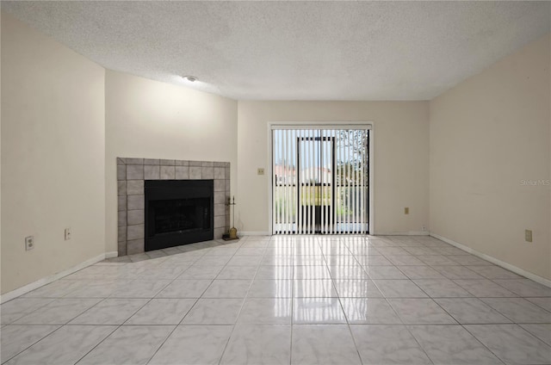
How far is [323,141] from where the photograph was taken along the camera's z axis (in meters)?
4.32

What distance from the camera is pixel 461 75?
10.4 ft

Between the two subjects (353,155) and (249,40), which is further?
(353,155)

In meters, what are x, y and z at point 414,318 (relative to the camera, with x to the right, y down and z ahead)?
(1.01, 0.98, 1.72)

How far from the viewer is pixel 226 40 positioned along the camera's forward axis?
2.40m

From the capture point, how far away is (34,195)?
2.22m

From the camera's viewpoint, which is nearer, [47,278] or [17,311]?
[17,311]

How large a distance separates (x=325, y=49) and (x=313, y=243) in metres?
2.71

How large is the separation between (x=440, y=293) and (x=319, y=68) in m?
2.71

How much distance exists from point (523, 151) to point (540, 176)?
0.31m

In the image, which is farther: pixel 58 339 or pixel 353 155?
pixel 353 155

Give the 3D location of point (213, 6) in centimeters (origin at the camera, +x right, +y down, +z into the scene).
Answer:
(-50, -144, 193)

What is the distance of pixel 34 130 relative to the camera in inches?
87.5

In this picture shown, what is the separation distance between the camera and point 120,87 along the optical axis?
3.14 metres

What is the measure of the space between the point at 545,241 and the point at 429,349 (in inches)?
77.3

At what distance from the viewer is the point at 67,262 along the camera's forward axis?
8.37ft

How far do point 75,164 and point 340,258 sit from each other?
3313 millimetres

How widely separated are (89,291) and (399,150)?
4684 millimetres

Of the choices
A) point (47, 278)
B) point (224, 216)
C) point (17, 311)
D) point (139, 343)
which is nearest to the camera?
point (139, 343)

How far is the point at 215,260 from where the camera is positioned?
3.01 m

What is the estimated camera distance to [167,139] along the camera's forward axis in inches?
138

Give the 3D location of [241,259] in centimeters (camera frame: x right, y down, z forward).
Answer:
(-44, 99, 303)

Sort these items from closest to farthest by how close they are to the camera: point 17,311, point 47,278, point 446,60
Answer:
point 17,311 → point 47,278 → point 446,60
